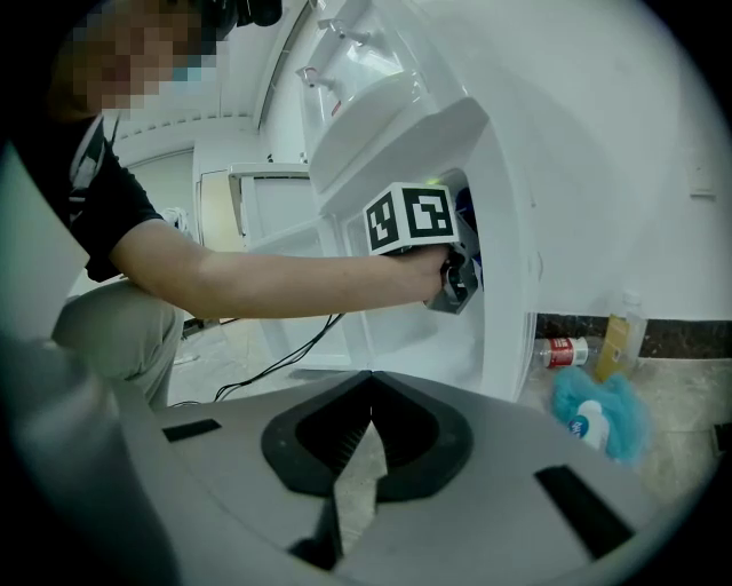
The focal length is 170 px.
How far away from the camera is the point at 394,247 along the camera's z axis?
0.531 ft

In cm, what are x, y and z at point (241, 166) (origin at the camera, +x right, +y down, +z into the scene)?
(-52.4, -50.9, 52.9)

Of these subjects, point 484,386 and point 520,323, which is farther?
point 484,386

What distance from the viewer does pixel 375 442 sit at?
0.781ft

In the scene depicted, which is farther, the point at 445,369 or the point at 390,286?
the point at 445,369

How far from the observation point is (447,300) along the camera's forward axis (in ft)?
0.689

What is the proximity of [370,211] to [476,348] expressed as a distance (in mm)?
333

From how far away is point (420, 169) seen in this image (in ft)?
0.537

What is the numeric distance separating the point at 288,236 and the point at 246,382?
48.9 cm

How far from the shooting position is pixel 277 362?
17.85 inches

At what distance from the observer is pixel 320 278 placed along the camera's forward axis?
15.2 centimetres

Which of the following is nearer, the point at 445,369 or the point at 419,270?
the point at 419,270

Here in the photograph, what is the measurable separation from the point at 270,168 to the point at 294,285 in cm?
79.0

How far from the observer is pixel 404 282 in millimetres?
168

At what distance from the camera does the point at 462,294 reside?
20.4 cm

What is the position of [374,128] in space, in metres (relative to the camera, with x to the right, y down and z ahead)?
(0.006, -0.159, 0.135)

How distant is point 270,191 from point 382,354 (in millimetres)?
803

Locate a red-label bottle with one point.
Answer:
[561, 351]
